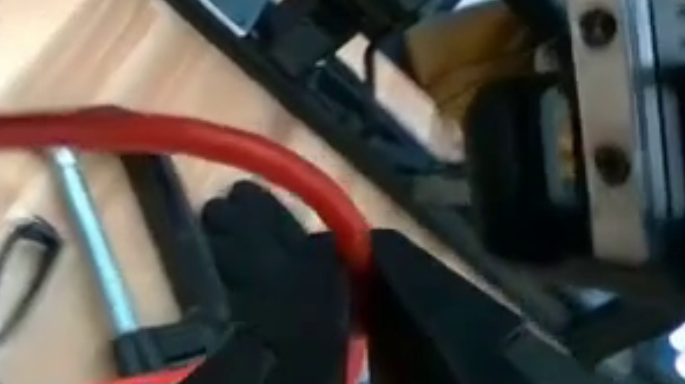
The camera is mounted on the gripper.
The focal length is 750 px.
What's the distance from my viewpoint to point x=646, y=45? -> ~10.9 centimeters.
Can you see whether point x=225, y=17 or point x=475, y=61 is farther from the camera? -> Point x=475, y=61.
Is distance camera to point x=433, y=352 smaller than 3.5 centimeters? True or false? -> False.
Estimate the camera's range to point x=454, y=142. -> ~72.2 centimeters.
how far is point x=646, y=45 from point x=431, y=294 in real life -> ~5.3 centimeters.
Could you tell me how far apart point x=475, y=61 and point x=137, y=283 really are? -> ~107.2 centimeters.
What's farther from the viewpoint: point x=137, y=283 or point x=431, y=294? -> Point x=137, y=283.
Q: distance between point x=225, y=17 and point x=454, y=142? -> ~28.5 centimeters.
